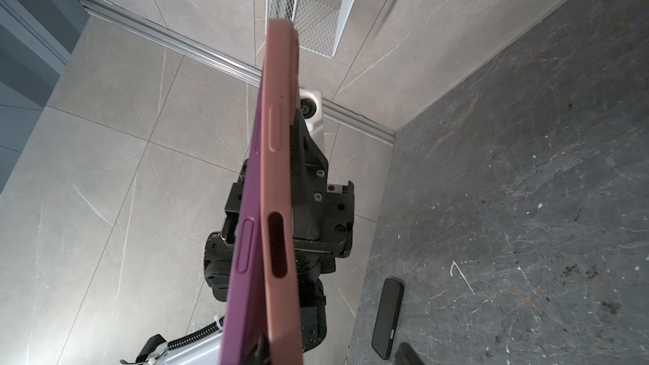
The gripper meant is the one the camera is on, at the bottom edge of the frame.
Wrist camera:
TCP aim correction toward the pink phone case at 280,197	Left by 2 cm, up by 5 cm.
the pink phone case at 280,197 depth from viewpoint	9 cm.
